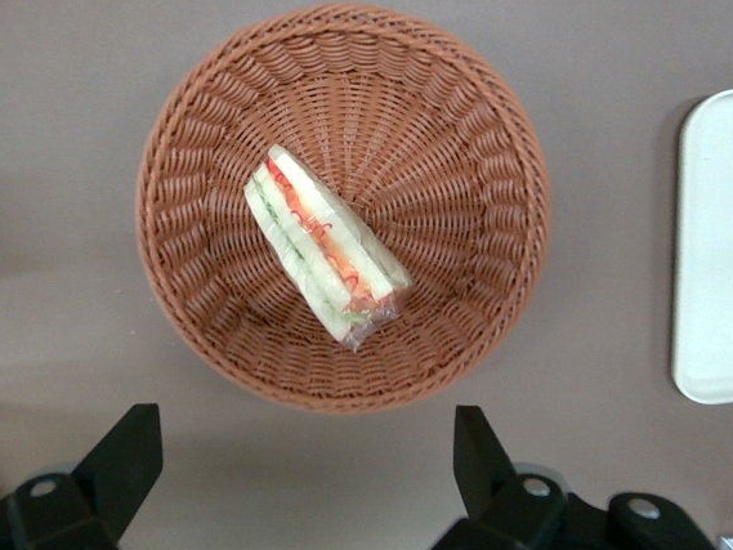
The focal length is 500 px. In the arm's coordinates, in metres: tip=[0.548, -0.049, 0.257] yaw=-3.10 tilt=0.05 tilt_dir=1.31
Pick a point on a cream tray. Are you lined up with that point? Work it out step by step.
Cream tray: pixel (716, 259)
Spot straight below the gripper: (330, 292)
Error right in the image ≈ 0.316 m
Error up in the image ≈ -0.010 m (measured in the arm's xy plane; from this camera angle, the point appears above the landing spot)
Image right, in the arm's axes = (cos(yaw), sin(yaw)) = (cos(-3.10), sin(-3.10)) = (-0.999, -0.042)
Image up, in the arm's axes = (-sin(yaw), cos(yaw)) = (0.042, -0.999)
Move = error right * image right + error up * image up = 0.316 * (-0.999, -0.042) + (-0.010) * (0.042, -0.999) = (-0.316, -0.003) m
Target = tip + move = (0.548, -0.049) + (-0.316, -0.003) = (0.232, -0.052) m
Length of the move = sqrt((-0.316)^2 + (-0.003)^2) = 0.316 m
Lined up (within 0.02 m)? 0.316 >= 0.02, so no
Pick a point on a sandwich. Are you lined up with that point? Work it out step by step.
Sandwich: pixel (321, 251)
Spot straight below the gripper: (330, 292)
Error right in the image ≈ -0.006 m
Error up in the image ≈ 0.020 m
Image right, in the arm's axes = (cos(yaw), sin(yaw)) = (cos(-3.10), sin(-3.10)) = (-0.999, -0.042)
Image up, in the arm's axes = (-sin(yaw), cos(yaw)) = (0.042, -0.999)
Move = error right * image right + error up * image up = -0.006 * (-0.999, -0.042) + 0.020 * (0.042, -0.999) = (0.007, -0.020) m
Target = tip + move = (0.548, -0.049) + (0.007, -0.020) = (0.555, -0.069) m
Length of the move = sqrt(0.007^2 + (-0.020)^2) = 0.021 m
Lined up (within 0.02 m)? 0.021 >= 0.02, so no
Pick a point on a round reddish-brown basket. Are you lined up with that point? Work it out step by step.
Round reddish-brown basket: pixel (475, 169)
Spot straight below the gripper: (330, 292)
Error right in the image ≈ 0.109 m
Error up in the image ≈ 0.067 m
Image right, in the arm's axes = (cos(yaw), sin(yaw)) = (cos(-3.10), sin(-3.10)) = (-0.999, -0.042)
Image up, in the arm's axes = (-sin(yaw), cos(yaw)) = (0.042, -0.999)
Move = error right * image right + error up * image up = 0.109 * (-0.999, -0.042) + 0.067 * (0.042, -0.999) = (-0.106, -0.072) m
Target = tip + move = (0.548, -0.049) + (-0.106, -0.072) = (0.442, -0.121) m
Length of the move = sqrt((-0.106)^2 + (-0.072)^2) = 0.128 m
Lined up (within 0.02 m)? 0.128 >= 0.02, so no
